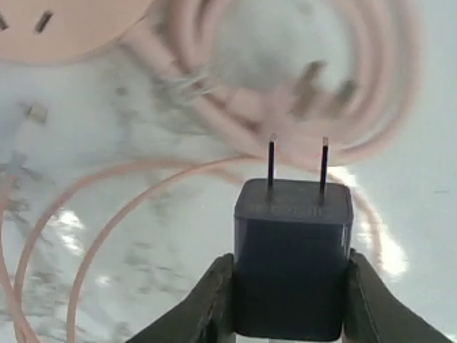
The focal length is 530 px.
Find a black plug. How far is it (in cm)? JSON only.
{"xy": [294, 224], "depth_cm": 12.2}
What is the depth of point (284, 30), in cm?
22.9
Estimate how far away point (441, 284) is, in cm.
28.4
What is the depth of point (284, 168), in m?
0.241
